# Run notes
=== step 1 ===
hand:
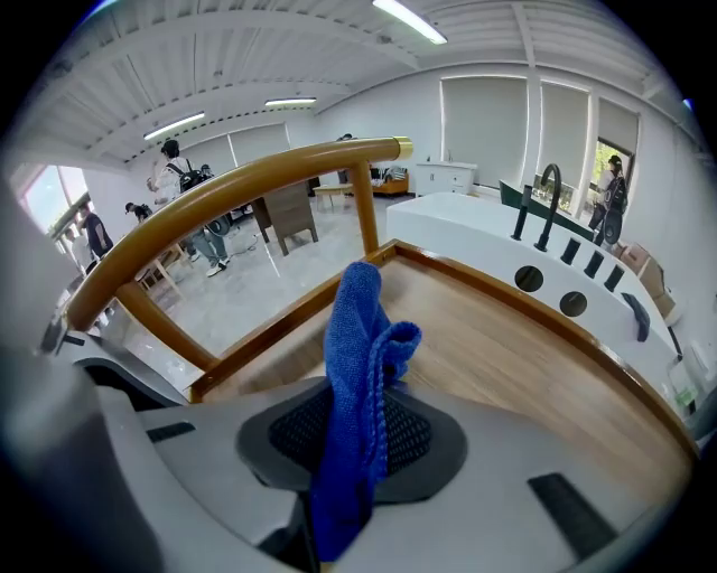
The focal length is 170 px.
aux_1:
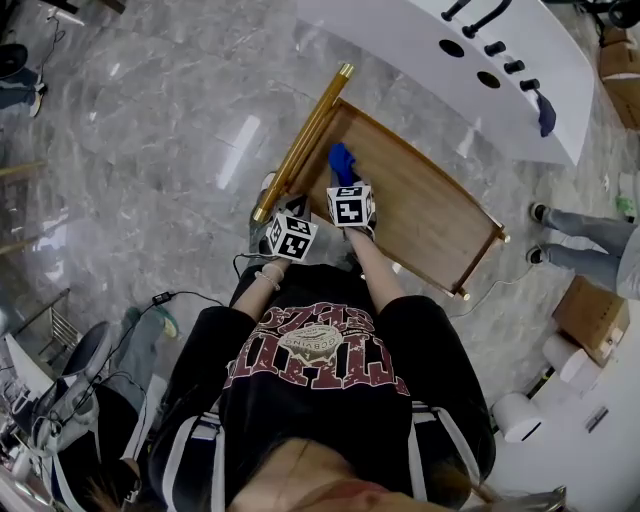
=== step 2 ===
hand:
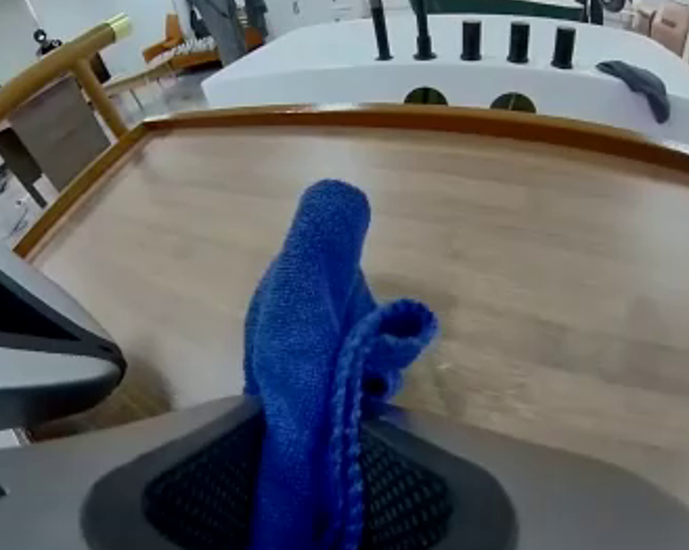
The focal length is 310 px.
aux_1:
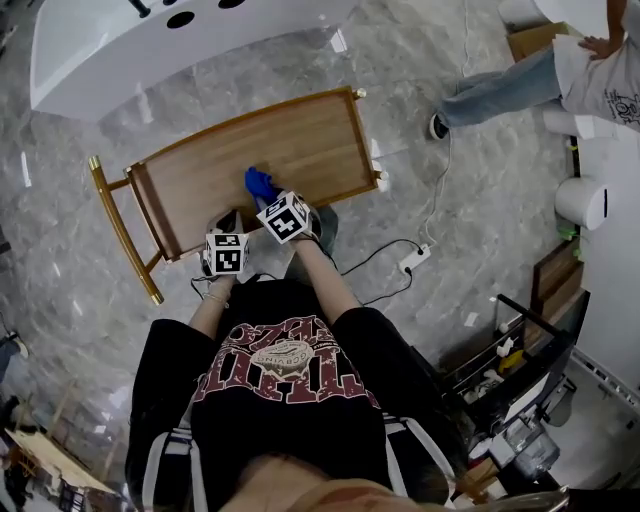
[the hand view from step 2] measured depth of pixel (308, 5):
249.3 cm
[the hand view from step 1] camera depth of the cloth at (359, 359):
9.3 cm
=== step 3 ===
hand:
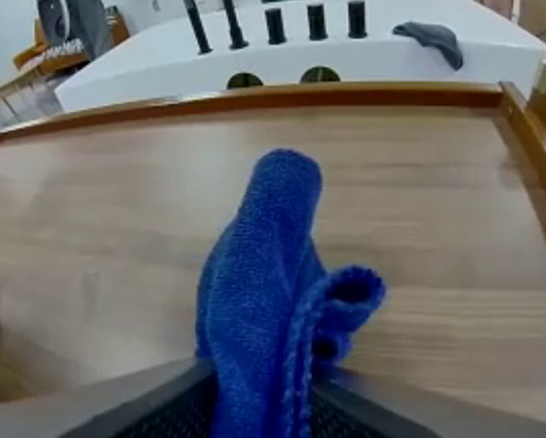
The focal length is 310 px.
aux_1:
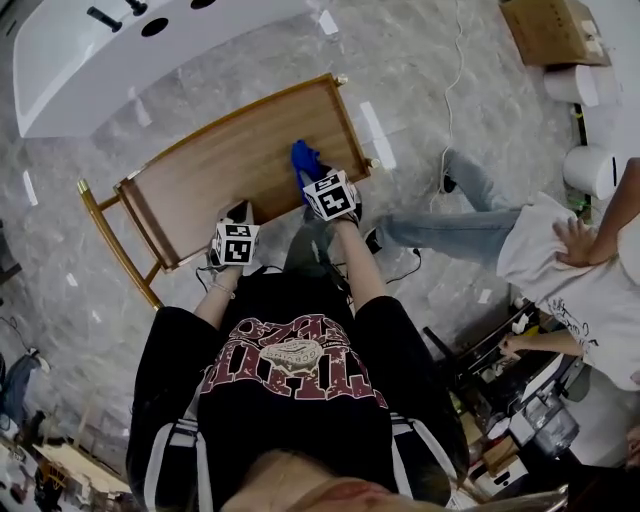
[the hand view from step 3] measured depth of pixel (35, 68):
242.4 cm
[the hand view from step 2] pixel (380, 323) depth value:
9.9 cm
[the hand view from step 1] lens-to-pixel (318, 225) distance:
242.5 cm
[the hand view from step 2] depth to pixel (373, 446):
8.1 cm
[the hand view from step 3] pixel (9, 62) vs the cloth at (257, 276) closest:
the cloth at (257, 276)
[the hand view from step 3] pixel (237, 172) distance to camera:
19.7 cm
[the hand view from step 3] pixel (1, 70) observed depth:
347.6 cm
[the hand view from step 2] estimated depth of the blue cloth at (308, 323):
9.8 cm
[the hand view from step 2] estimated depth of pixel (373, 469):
8.1 cm
